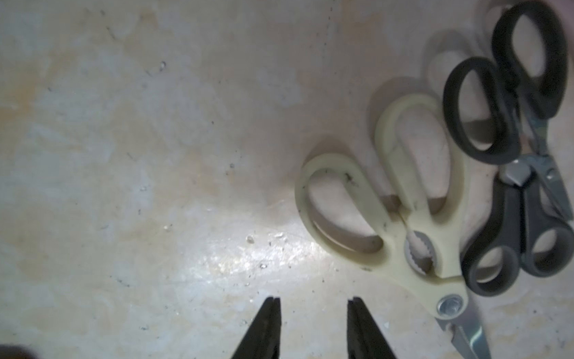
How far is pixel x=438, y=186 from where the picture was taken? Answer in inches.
5 in from the camera.

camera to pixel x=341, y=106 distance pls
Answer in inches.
The camera is 4 in from pixel x=341, y=106.

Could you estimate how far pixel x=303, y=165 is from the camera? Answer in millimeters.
I'd estimate 114 mm.

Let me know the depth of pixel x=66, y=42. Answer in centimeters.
I'd say 10 cm.

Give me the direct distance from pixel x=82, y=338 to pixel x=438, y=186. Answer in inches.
They're about 9 in apart.

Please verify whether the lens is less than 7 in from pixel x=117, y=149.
Yes.

